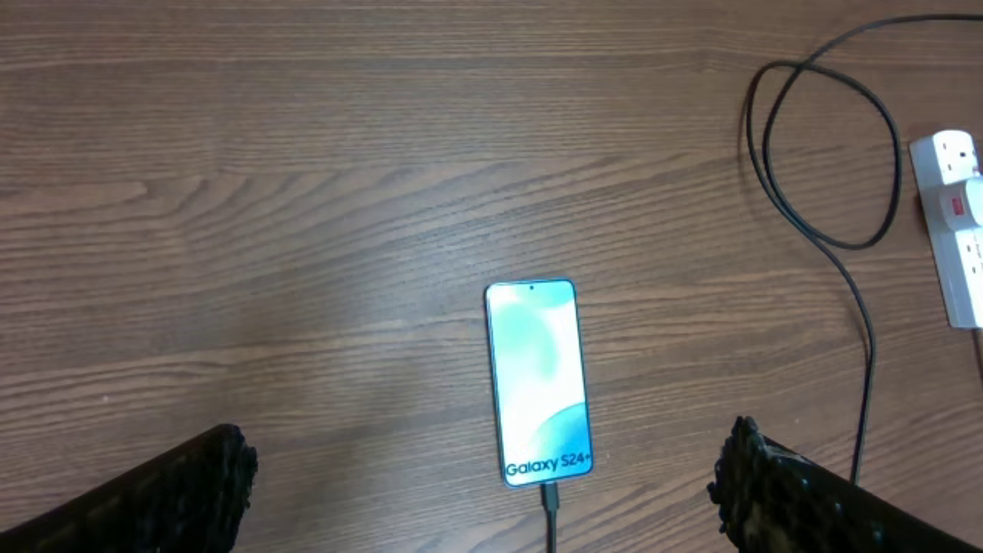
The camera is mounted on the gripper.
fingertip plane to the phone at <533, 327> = 27.0 cm.
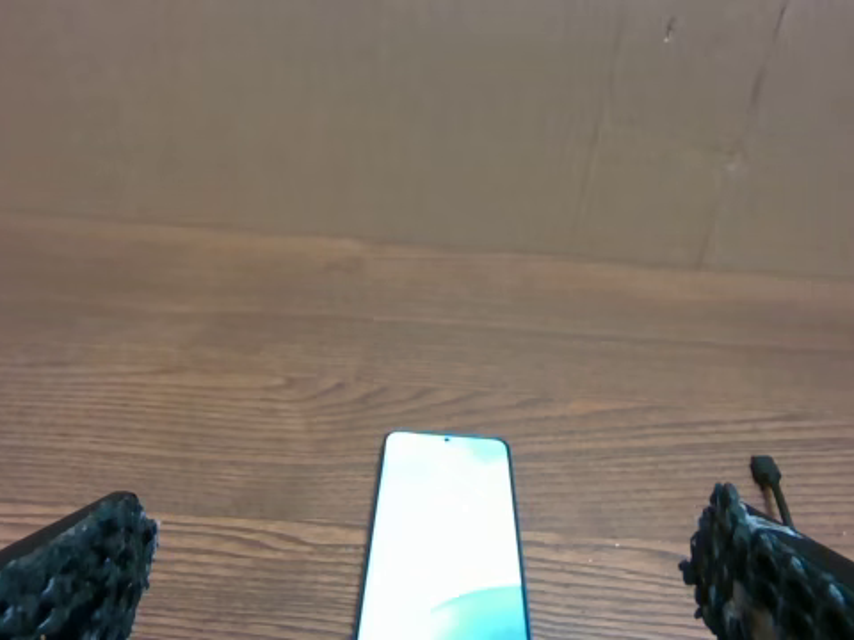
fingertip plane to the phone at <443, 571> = 12.0 cm.
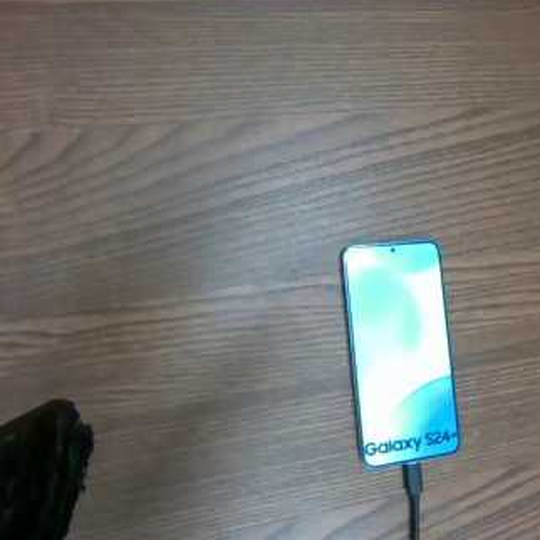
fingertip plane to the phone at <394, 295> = 26.9 cm.
